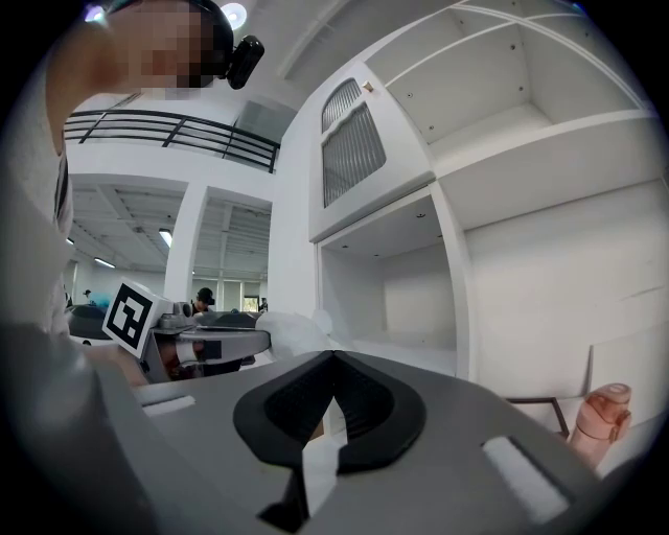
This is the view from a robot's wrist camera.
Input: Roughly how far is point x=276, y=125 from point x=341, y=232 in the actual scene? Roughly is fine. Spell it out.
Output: thirteen feet
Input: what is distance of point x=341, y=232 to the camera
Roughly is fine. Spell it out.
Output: one foot
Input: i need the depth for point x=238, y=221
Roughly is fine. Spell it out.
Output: seven feet
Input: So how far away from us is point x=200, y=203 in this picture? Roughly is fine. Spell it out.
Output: four feet
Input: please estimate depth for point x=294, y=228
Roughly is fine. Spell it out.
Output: four feet
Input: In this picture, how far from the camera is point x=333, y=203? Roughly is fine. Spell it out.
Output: one foot
